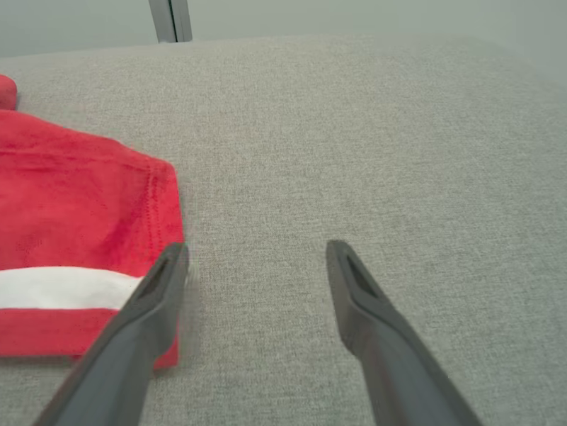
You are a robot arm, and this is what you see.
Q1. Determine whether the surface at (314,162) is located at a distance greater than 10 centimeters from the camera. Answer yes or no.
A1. yes

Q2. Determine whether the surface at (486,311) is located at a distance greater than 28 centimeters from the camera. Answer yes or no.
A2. no

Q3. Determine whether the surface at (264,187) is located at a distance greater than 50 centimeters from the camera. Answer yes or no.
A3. no

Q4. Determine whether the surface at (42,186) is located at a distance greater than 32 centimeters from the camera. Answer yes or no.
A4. no

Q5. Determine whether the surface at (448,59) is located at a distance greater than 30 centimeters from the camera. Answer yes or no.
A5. yes

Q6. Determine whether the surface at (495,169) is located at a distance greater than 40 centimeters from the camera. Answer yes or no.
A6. no

